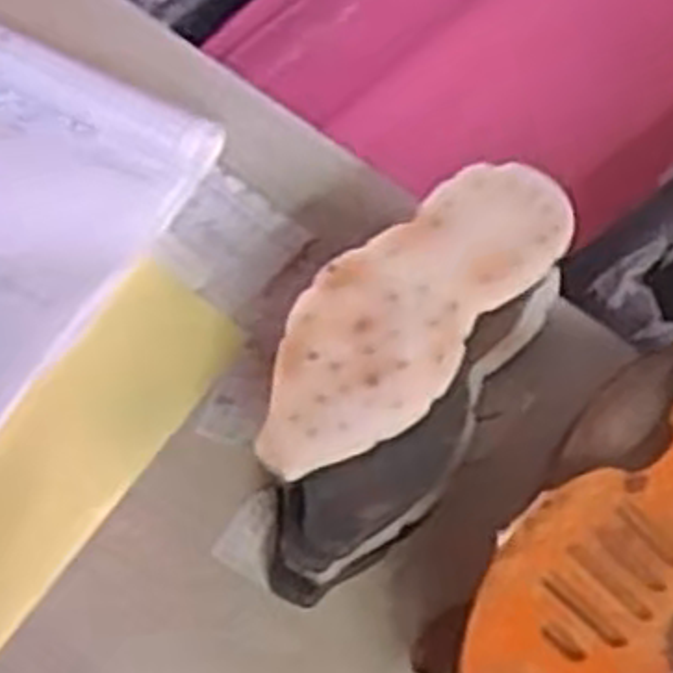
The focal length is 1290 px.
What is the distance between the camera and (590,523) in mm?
642

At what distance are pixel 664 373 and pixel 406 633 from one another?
21.1cm

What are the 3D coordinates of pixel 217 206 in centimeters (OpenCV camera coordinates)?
(-8.3, -8.9, 91.6)

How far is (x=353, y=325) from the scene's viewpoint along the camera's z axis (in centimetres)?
72.3

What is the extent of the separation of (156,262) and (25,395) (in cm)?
12.8

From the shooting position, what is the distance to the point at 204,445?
2.647ft

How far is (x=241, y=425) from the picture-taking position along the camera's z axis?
817 mm

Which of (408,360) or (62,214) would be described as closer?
(408,360)

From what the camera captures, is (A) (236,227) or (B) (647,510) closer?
(B) (647,510)

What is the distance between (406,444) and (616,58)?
1092 millimetres

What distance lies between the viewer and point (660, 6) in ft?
5.587

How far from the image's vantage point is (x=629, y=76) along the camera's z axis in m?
1.651

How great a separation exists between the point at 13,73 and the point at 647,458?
525 millimetres

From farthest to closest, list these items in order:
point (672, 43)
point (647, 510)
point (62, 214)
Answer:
1. point (672, 43)
2. point (62, 214)
3. point (647, 510)

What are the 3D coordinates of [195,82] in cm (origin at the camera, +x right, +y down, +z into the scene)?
(-10.2, -18.2, 96.2)

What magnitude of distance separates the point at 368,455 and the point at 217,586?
14.1 centimetres

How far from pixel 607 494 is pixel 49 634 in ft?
1.074

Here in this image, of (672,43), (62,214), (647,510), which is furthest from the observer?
(672,43)

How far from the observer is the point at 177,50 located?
3.237ft

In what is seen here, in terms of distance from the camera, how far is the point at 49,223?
879 millimetres

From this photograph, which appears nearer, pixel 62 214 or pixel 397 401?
pixel 397 401

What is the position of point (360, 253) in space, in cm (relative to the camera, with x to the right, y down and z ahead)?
(1.4, -4.7, 75.1)

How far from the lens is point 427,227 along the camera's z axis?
76.3 cm
